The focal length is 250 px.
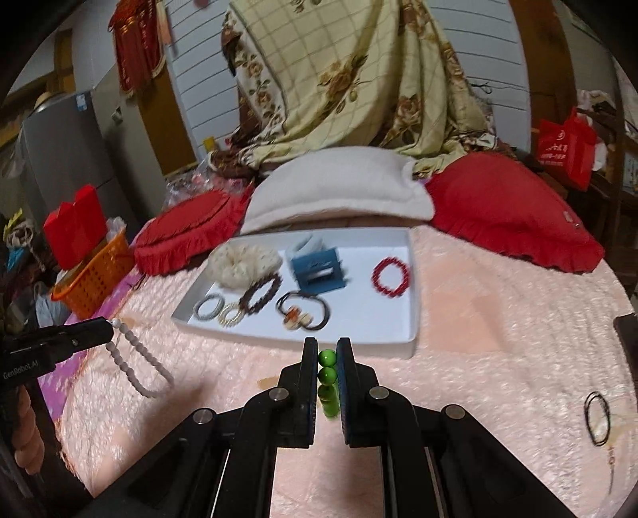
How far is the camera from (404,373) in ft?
0.731

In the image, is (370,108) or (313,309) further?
(370,108)

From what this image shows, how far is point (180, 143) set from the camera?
1.089 m

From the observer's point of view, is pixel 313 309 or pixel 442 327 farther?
pixel 313 309

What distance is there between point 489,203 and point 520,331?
234mm

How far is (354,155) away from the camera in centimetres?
46.5

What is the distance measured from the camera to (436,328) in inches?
9.82

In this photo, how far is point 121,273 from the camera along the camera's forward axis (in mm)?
553

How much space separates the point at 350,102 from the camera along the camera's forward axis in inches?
27.96

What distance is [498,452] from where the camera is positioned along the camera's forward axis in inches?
1.70

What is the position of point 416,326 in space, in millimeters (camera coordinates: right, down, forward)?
(96, 44, 233)

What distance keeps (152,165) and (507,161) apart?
1812mm

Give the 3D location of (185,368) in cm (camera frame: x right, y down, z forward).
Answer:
(-18.3, 11.5, 28.0)

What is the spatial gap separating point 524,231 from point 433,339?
0.256 meters

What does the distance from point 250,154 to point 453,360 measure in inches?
38.00

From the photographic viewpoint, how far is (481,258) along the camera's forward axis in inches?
12.40

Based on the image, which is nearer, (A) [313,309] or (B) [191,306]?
(A) [313,309]
